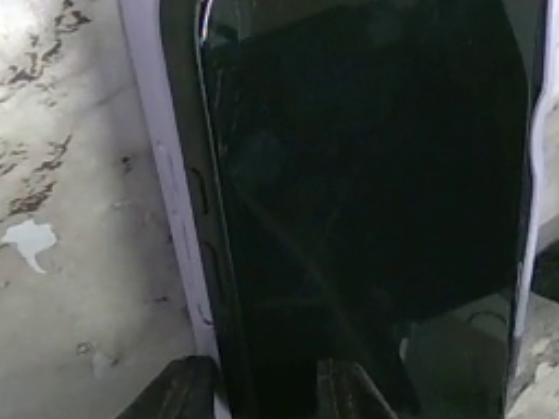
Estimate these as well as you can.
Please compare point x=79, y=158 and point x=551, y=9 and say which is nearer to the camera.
Point x=79, y=158
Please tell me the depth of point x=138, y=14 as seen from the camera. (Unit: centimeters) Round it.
About 11 cm
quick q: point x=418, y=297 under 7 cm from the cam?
No
